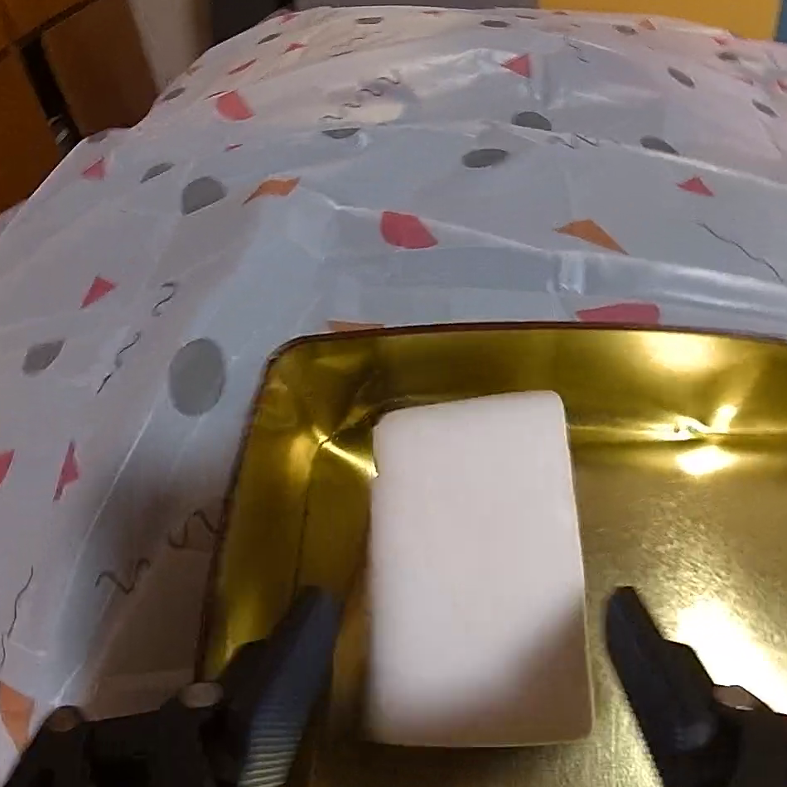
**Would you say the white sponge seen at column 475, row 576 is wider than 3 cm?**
yes

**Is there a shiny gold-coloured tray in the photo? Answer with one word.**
Yes

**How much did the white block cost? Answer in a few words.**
Can't tell from the photo.

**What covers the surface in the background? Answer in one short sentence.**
It is covered with a pale plastic sheet patterned with coloured shapes and squiggles.

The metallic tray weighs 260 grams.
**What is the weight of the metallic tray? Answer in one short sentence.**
The metallic tray weighs 260 grams.

